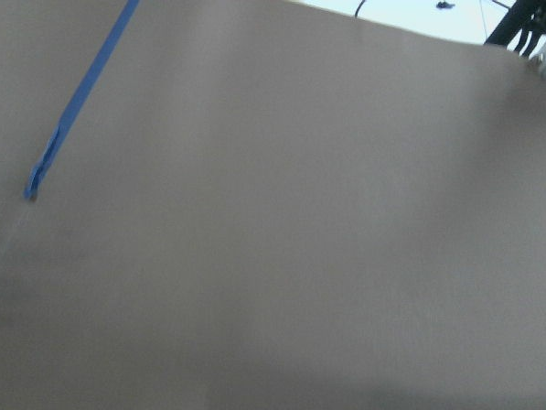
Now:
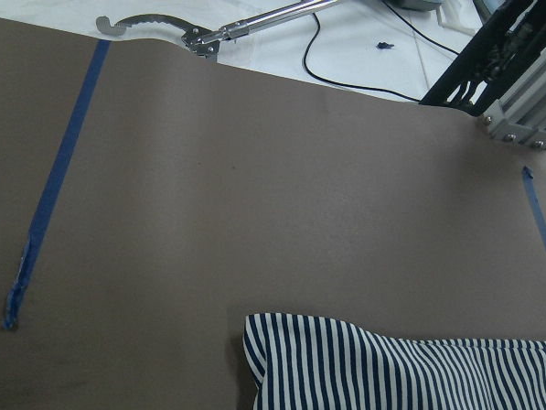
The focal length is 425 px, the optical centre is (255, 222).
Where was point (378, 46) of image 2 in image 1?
[437, 5]
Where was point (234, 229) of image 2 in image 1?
[251, 139]
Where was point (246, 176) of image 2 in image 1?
[270, 94]
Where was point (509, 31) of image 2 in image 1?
out of view
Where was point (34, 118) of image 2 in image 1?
[75, 29]
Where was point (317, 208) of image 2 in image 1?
[340, 129]
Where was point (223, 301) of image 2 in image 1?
[231, 201]
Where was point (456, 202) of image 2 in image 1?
[496, 139]
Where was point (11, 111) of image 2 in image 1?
[56, 22]
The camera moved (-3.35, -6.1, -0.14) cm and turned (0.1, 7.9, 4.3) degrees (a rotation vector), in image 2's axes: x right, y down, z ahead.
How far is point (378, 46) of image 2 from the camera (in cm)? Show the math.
Match in image 1: (437, 5)
Lens distortion: small
Without the rotation = (437, 5) rotated by (-0.1, -7.9, -4.3) degrees = (355, 5)
Shift in y = 5 − 46 = -41 px
Pixels from centre = 5 − 222 = -217 px
Depth = (focal length × move down − pixels from centre × move ahead) ÷ shift = (425 × (-6.1) − (-217) × (-0.14)) ÷ (-41) = (-2592.5 − 30.38) ÷ (-41) = -2622.88 ÷ (-41) = 64.0 cm
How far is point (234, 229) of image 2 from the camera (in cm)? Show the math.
Match in image 1: (251, 139)
Lens distortion: small
Without the rotation = (251, 139) rotated by (-0.1, -7.9, -4.3) degrees = (186, 142)
Shift in y = 142 − 229 = -87 px
Pixels from centre = 142 − 222 = -80 px
Depth = (focal length × move down − pixels from centre × move ahead) ÷ shift = (425 × (-6.1) − (-80) × (-0.14)) ÷ (-87) = (-2592.5 − 11.2) ÷ (-87) = -2603.7 ÷ (-87) = 29.9 cm
